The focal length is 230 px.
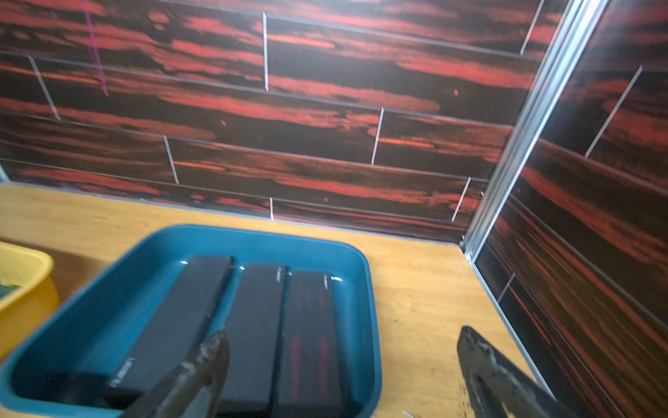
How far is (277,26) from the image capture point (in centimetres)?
40.0

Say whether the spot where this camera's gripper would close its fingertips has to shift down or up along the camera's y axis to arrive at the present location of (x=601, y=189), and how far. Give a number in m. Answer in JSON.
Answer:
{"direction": "up", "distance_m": 0.075}

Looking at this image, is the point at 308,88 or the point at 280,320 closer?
the point at 280,320

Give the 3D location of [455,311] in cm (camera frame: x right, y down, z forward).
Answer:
(20.9, 17.0, 41.0)

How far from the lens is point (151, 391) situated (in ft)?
0.217

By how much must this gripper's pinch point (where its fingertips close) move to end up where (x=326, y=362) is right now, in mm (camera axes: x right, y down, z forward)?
(-17, 124, 188)

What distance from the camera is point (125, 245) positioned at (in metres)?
0.446

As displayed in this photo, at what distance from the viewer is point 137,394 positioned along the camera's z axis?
9.24 inches

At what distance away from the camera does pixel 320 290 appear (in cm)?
37.2

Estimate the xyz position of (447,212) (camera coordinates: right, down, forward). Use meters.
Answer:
(0.269, 0.011, 0.570)

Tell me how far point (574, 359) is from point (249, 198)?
64.5 centimetres

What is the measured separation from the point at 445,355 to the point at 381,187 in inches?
12.76

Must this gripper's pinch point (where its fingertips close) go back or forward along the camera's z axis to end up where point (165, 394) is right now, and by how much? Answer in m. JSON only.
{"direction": "back", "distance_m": 0.029}

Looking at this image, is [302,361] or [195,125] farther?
[195,125]

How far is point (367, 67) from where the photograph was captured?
429 mm

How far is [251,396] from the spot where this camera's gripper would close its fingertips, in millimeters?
224

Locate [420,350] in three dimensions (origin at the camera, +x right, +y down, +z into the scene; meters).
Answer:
(0.122, 0.195, 0.341)

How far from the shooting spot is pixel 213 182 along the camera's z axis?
55.9 centimetres

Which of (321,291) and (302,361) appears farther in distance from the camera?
(321,291)

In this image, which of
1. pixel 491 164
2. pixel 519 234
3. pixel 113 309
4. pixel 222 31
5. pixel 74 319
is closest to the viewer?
pixel 74 319

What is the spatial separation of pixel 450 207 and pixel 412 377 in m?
0.372

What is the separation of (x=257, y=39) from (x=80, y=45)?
330 millimetres

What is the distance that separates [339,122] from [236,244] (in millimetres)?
294

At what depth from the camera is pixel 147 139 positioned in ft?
1.701

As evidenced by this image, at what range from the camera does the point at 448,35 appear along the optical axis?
0.405 m

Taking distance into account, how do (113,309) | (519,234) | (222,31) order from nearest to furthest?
(113,309), (222,31), (519,234)

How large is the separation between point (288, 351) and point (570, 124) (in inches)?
21.53
